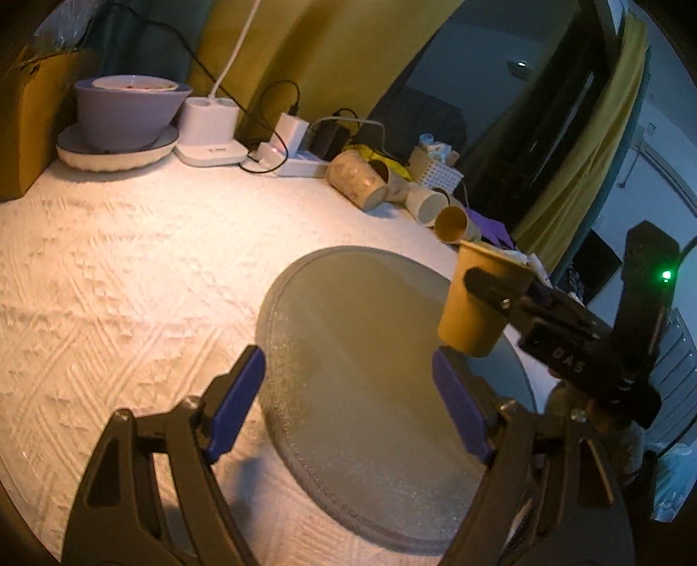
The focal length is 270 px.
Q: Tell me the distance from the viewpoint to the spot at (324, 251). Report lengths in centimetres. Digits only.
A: 25.9
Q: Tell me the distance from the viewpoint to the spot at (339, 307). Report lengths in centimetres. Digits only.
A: 21.0
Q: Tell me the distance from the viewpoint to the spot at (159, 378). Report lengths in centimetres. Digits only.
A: 10.4
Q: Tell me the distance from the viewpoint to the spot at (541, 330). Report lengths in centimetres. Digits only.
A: 10.6
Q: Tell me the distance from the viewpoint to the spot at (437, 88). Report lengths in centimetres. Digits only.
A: 51.4
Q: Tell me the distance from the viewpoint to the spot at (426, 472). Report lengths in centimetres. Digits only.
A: 13.1
